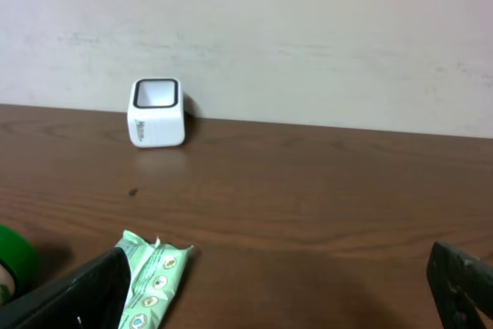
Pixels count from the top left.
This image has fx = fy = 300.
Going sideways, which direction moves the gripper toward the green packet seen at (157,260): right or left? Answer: Left.
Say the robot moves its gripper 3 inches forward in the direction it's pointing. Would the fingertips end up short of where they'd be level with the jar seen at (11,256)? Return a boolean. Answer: True
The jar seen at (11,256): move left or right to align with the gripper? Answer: Right.
